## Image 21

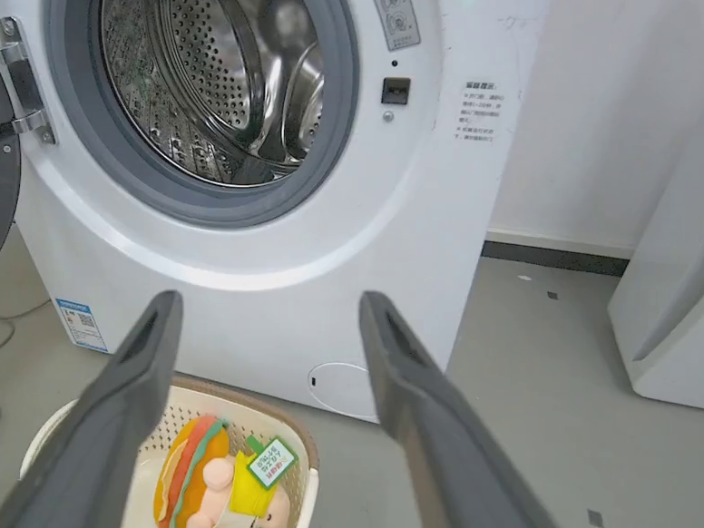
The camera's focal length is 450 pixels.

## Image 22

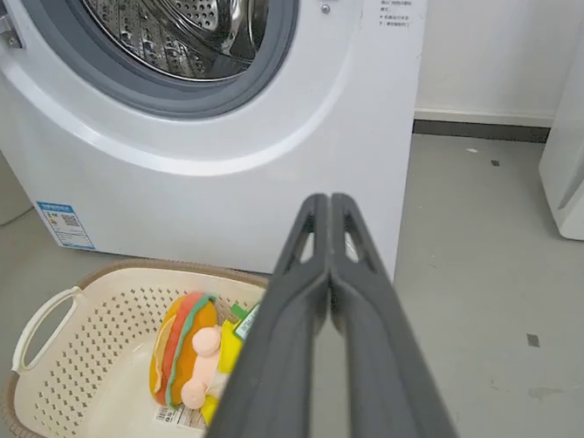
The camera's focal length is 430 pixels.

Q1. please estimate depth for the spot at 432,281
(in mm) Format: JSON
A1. {"result_mm": 737}

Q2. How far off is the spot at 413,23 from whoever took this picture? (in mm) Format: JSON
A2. {"result_mm": 397}

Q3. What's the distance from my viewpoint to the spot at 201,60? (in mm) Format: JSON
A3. {"result_mm": 855}

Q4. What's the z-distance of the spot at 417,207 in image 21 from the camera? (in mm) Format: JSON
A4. {"result_mm": 441}

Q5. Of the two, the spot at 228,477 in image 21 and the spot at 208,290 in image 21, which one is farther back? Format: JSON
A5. {"result": "spot at 208,290 in image 21"}

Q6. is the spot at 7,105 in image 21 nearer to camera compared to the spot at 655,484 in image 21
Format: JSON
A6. {"result": true}

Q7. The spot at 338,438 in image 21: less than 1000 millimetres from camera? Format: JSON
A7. {"result": true}

